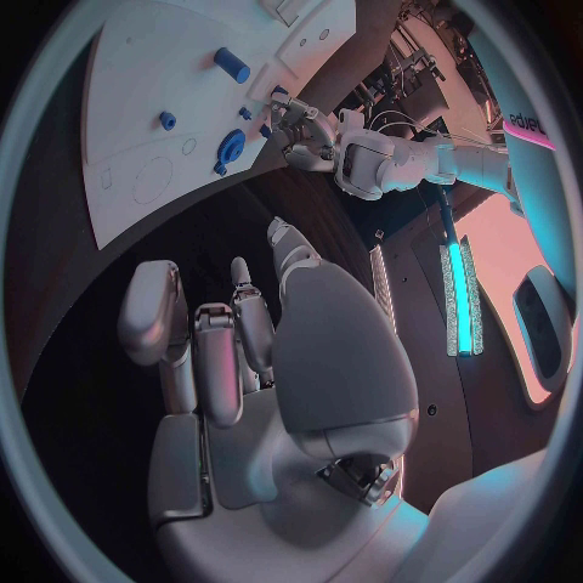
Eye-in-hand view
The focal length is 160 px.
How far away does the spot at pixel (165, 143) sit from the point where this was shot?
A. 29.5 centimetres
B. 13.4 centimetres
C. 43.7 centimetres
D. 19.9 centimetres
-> B. 13.4 centimetres
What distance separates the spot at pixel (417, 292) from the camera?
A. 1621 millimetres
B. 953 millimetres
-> A. 1621 millimetres
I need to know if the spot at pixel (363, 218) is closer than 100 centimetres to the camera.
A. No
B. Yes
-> A. No
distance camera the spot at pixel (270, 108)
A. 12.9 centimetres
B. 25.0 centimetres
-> B. 25.0 centimetres
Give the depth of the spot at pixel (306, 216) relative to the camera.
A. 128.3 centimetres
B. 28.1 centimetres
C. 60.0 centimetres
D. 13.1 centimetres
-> A. 128.3 centimetres
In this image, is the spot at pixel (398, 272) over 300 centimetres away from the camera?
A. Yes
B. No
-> B. No
